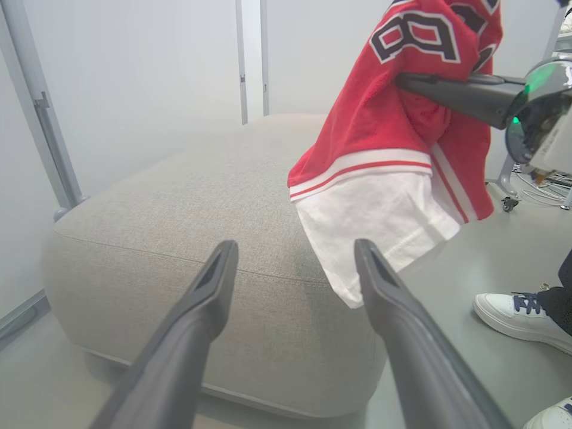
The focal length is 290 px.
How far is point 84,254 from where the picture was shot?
0.40 m

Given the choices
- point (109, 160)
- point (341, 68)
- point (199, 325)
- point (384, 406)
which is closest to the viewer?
point (199, 325)

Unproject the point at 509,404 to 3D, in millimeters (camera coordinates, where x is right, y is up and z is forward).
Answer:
(397, -339, 488)

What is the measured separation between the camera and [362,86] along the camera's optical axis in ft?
0.67

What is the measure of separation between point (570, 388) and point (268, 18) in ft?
4.49

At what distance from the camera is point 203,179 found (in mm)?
503

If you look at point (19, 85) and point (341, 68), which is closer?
point (19, 85)

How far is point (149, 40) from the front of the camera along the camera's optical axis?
0.86 meters

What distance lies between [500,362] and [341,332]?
468mm

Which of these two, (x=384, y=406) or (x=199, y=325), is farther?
(x=384, y=406)

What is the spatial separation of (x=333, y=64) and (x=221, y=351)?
3.412ft

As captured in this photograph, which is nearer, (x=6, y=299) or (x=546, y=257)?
(x=6, y=299)

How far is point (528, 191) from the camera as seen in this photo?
1217 mm

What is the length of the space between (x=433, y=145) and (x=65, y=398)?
0.70m

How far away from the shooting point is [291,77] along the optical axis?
3.793 ft

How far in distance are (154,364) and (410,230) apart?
0.17 meters

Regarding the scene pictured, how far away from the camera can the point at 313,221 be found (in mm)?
232

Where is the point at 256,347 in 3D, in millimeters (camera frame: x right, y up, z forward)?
(-35, -157, 349)

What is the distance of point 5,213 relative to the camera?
0.58 metres

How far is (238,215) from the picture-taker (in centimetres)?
40.4

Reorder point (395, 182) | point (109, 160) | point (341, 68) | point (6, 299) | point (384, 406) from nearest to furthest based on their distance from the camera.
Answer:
point (395, 182) < point (384, 406) < point (6, 299) < point (109, 160) < point (341, 68)

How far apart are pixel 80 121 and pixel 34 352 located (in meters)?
0.52

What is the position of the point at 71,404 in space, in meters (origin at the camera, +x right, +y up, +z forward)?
(-0.377, -0.335, 0.514)
